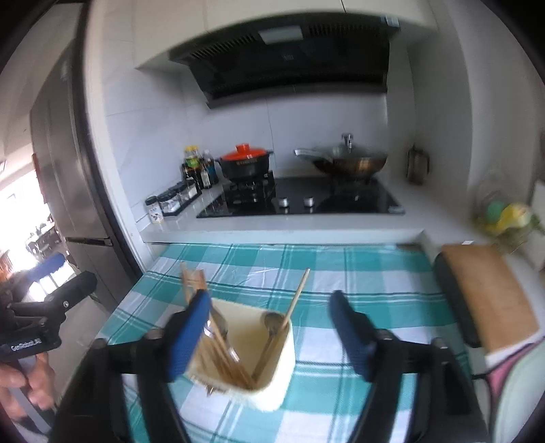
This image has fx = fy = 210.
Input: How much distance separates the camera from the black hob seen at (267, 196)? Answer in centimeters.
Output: I'd say 83.4 centimeters.
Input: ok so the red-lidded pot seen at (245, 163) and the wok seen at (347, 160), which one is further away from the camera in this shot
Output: The more distant is the red-lidded pot.
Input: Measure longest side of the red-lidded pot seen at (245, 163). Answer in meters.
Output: Around 0.216 meters long.
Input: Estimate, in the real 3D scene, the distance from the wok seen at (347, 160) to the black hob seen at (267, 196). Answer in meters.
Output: Straight line: 0.349 meters.
